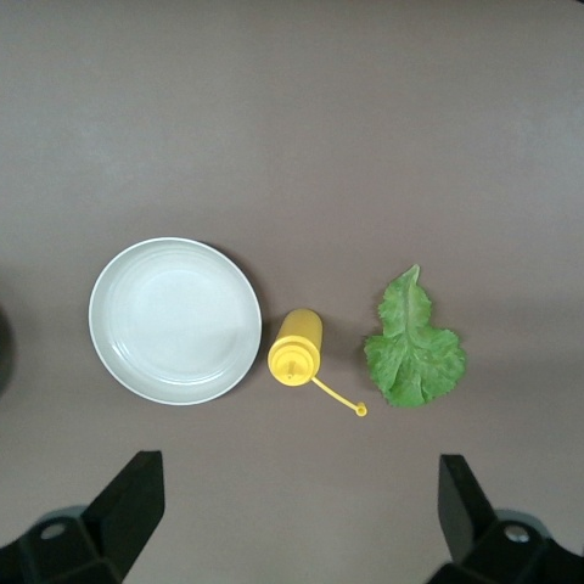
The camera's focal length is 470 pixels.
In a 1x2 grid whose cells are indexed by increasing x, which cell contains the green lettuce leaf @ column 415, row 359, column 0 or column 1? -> column 1
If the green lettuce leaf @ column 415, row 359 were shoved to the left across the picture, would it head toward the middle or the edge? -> the middle
